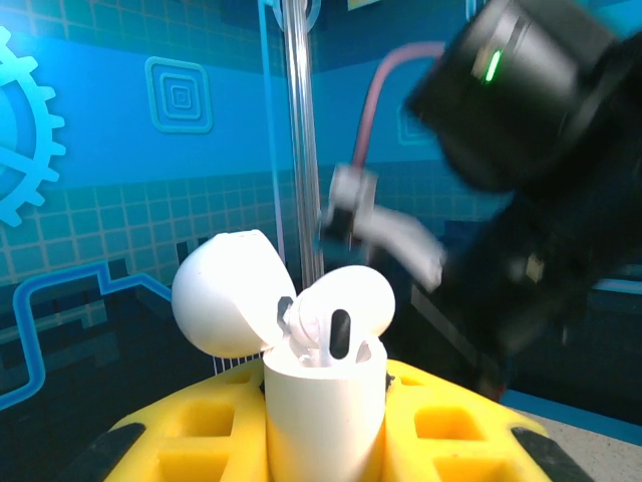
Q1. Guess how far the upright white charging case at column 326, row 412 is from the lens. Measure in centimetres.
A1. Around 6.6 centimetres.

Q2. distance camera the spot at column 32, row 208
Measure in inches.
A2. Around 19.5 inches.

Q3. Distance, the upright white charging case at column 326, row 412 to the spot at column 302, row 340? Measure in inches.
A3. Around 0.6 inches.

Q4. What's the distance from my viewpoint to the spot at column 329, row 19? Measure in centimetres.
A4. Around 78.4 centimetres.

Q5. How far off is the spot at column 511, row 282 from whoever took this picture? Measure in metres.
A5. Around 0.173 metres.

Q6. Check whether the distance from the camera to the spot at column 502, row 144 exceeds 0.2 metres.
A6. No.

